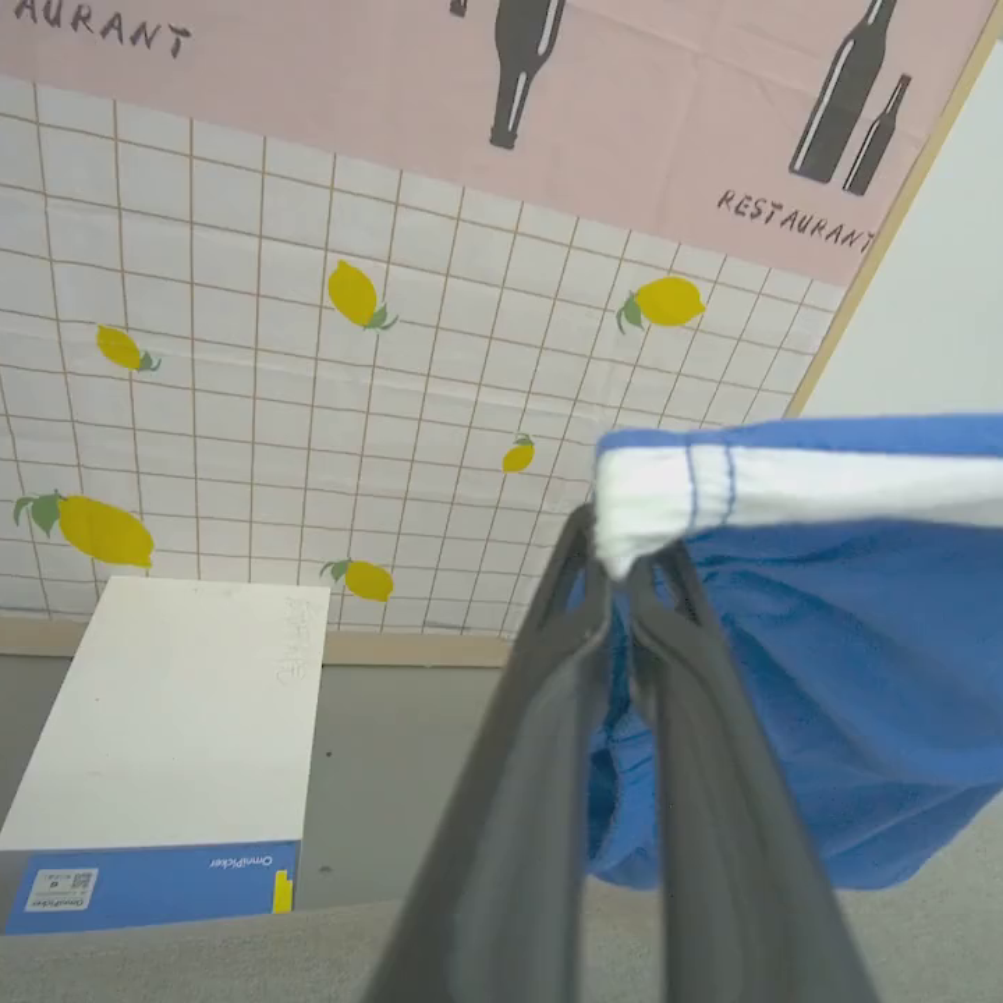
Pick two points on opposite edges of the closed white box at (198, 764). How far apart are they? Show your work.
True size ≈ 22.2 cm
Opposite edges: (35, 748), (309, 775)
Size in pixels = √((309 - 35)² + (775 - 748)²) = 275 px
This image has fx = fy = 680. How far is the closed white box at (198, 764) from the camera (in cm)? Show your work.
Distance = focal length · true size / size in pixels = 680 · 22.2 / 275 = 54.9 cm
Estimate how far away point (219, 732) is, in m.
0.602
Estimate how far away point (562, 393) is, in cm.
68.2
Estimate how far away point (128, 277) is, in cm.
52.5
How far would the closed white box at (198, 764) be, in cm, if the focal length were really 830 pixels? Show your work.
Distance = focal length · true size / size in pixels = 830 · 22.2 / 275 = 67.0 cm
